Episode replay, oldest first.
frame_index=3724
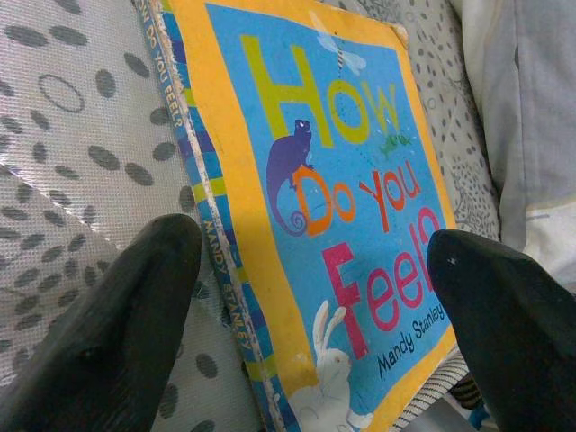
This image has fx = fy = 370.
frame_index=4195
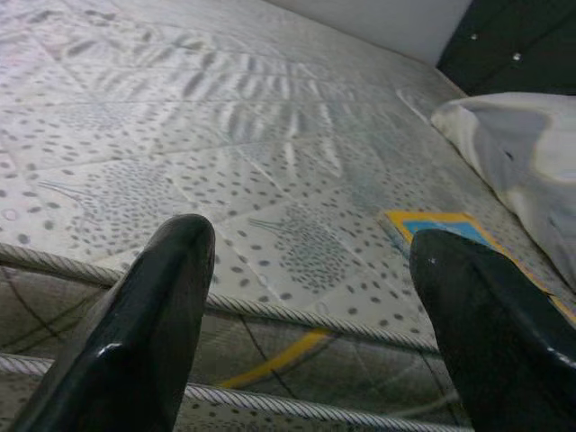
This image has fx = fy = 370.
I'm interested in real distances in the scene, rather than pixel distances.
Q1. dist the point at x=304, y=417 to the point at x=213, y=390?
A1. Around 0.076 metres.

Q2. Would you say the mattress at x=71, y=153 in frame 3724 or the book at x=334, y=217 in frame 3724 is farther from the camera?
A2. The book.

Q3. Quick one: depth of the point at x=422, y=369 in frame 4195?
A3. Around 0.283 metres.

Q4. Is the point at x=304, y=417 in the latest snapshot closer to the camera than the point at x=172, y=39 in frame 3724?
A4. No.

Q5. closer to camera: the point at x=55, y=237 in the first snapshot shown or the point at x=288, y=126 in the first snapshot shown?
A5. The point at x=55, y=237 in the first snapshot shown.

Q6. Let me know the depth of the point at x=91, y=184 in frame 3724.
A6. Around 0.094 metres.

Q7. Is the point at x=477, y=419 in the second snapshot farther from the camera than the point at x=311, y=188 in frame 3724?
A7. No.

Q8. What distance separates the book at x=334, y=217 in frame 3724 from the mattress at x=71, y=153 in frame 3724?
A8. Around 0.091 metres.

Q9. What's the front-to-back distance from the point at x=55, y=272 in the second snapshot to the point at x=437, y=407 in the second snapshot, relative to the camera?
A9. Around 0.066 metres.

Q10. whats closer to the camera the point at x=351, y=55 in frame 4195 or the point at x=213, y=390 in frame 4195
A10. The point at x=213, y=390 in frame 4195.

